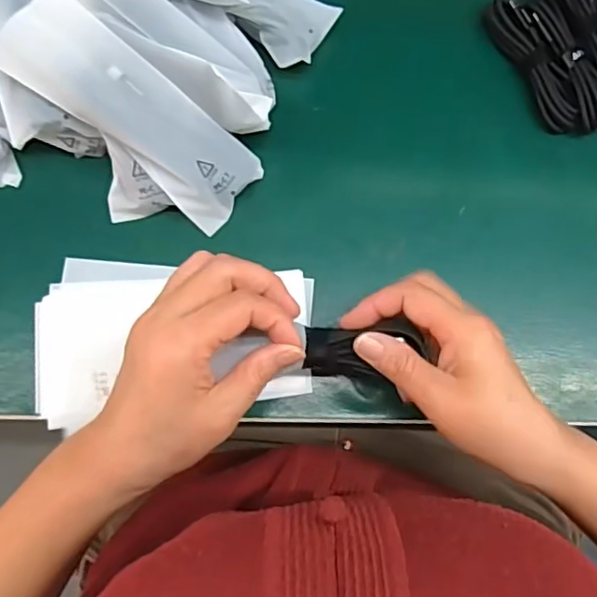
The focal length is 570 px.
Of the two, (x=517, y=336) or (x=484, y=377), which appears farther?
(x=517, y=336)

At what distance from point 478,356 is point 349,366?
0.07m

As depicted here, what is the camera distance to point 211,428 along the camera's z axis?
29.2 cm

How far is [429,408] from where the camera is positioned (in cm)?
29.7

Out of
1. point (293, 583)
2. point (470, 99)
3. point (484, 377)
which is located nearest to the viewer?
point (293, 583)

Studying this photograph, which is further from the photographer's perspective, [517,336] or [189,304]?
[517,336]

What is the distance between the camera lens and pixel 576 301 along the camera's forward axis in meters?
0.39

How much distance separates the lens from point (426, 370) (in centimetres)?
29.7

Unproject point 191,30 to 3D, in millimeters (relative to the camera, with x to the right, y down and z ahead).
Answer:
(-62, -162, 354)

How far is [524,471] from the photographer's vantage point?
27.9cm

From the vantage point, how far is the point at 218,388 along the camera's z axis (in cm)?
29.9

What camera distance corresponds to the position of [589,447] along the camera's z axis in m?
0.29

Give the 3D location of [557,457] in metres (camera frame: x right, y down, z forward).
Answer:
(0.134, 0.082, 0.279)

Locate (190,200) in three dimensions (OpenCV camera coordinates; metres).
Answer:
(-0.066, -0.063, 0.377)

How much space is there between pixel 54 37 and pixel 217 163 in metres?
0.11

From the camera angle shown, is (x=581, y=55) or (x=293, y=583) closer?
(x=293, y=583)

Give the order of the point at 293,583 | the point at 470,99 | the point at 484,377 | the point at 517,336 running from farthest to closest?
the point at 470,99
the point at 517,336
the point at 484,377
the point at 293,583

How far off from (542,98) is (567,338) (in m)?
0.18

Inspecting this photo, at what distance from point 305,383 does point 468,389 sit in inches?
4.75

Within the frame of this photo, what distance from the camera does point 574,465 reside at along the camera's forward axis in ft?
0.93

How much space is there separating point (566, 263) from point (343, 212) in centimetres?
16.6

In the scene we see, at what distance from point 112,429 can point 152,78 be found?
206 millimetres

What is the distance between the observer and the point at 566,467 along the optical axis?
28.1cm
